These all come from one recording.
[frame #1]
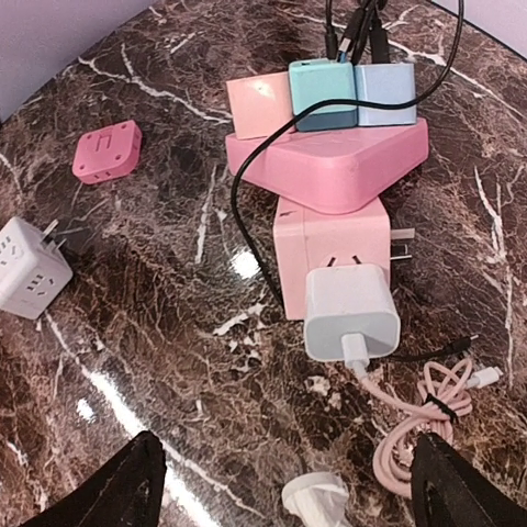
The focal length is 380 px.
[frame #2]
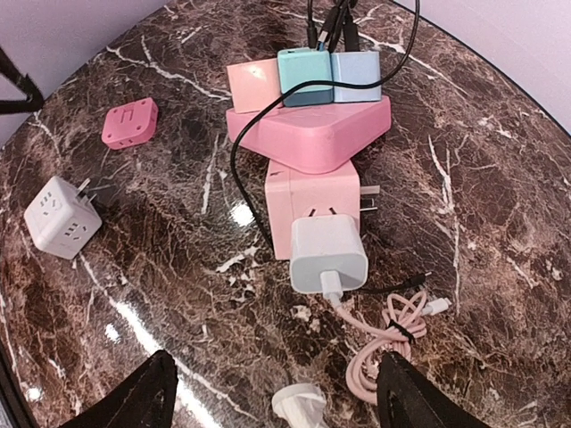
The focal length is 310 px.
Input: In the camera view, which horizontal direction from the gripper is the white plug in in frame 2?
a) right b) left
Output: b
